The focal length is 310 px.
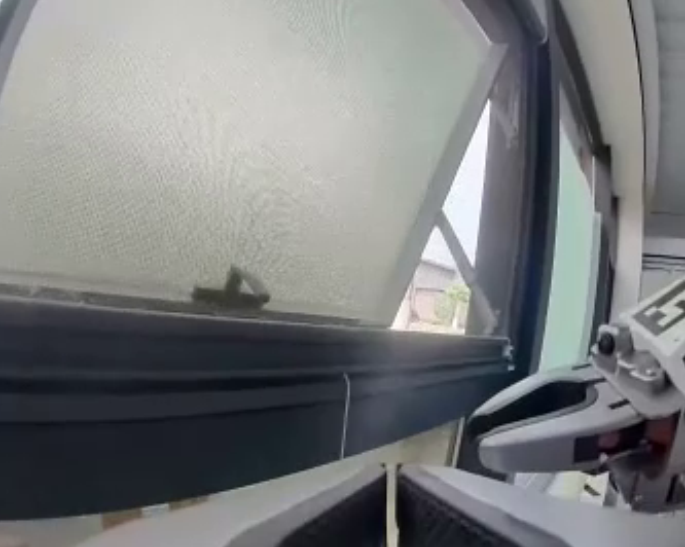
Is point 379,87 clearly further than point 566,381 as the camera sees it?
Yes

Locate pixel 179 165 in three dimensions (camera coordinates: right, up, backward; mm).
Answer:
(-231, 155, -422)

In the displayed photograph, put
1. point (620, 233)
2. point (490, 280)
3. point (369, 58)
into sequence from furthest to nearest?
point (620, 233)
point (490, 280)
point (369, 58)

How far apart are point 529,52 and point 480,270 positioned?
1.800ft

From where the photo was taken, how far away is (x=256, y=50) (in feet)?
1.373

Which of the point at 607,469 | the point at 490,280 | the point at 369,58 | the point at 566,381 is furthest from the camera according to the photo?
the point at 490,280

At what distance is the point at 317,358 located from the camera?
0.782 ft

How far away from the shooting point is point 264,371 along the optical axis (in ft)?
0.686

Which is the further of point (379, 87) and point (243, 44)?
point (379, 87)

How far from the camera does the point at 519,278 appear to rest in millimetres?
532

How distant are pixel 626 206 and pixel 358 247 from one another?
3.186m

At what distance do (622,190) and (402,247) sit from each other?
2956 millimetres

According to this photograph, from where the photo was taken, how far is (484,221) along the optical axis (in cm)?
63.5

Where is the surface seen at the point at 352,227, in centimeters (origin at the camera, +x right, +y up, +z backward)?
(2.0, 9.4, -62.8)

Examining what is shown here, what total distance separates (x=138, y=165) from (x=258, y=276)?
0.252 m

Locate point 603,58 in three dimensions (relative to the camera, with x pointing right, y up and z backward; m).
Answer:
(1.274, 1.178, -1.123)

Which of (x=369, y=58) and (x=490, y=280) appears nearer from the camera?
(x=369, y=58)

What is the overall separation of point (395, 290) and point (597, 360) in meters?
0.553

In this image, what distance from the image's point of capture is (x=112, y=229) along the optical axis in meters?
0.395

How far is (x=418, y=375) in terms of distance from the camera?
32.4cm

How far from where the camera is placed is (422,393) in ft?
1.089

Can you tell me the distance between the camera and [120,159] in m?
0.375

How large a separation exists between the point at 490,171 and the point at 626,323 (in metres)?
0.566
